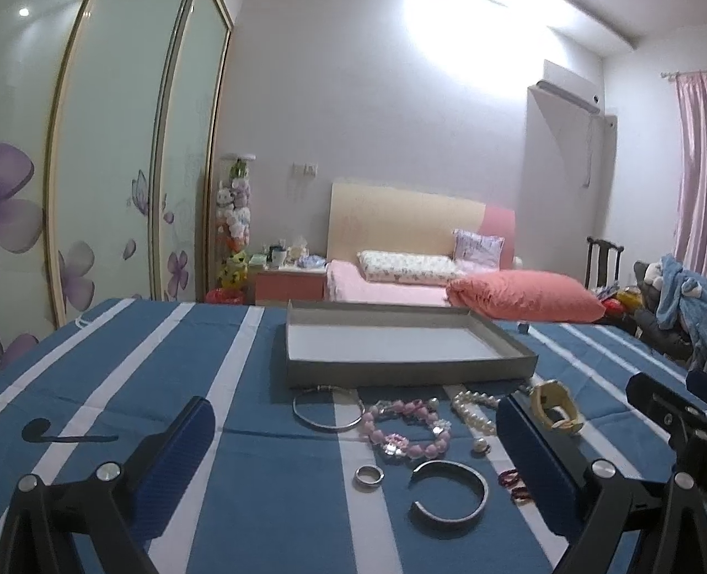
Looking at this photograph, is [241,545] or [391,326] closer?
[241,545]

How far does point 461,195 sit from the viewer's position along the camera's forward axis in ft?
8.080

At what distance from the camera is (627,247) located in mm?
2263

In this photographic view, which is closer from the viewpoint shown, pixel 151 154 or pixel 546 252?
pixel 151 154

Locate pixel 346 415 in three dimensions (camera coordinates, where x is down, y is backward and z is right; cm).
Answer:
(12.4, -31.2, -0.7)

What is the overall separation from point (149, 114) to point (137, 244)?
0.603 m

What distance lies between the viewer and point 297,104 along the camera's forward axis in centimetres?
215.1

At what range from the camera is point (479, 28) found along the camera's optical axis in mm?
2120

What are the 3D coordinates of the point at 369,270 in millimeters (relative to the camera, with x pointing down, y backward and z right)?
(-98, -2034, 94)

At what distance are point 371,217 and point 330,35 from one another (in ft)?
4.861

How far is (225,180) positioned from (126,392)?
2.055 metres

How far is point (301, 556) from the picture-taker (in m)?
0.156

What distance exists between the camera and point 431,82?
7.284ft

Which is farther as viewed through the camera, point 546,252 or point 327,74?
point 546,252

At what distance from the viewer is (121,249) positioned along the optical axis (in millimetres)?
1138

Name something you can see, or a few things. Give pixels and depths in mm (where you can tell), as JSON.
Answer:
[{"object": "grey tray", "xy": [403, 371], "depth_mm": 363}, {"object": "silver ring", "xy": [370, 476]}, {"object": "open silver cuff", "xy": [450, 497], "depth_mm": 213}, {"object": "thin silver bangle", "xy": [328, 409]}, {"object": "pink bead bracelet", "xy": [406, 428]}]

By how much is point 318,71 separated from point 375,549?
8.590 ft

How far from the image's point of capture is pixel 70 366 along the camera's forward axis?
0.302 m
